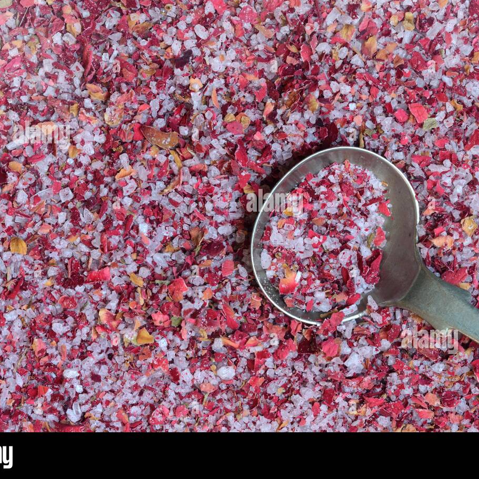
estimated width of the spoon bowl: 4.0 centimetres
the spoon bowl observed depth: 18.0 centimetres
